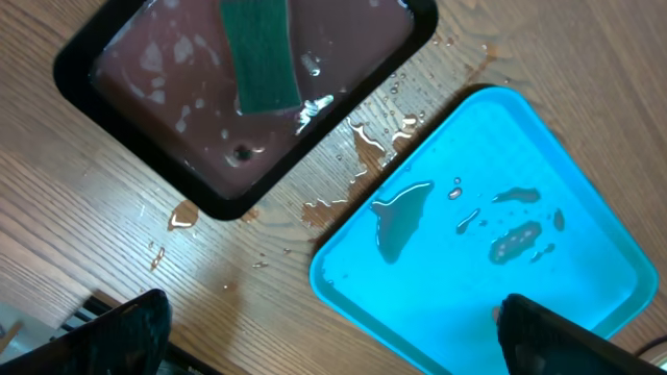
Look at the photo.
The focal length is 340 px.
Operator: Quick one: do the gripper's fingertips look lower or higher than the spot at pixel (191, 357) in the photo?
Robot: higher
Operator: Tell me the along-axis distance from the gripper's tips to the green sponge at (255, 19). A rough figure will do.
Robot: 23 centimetres
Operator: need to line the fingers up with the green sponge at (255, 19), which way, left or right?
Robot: left
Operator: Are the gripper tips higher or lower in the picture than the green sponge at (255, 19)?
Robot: lower
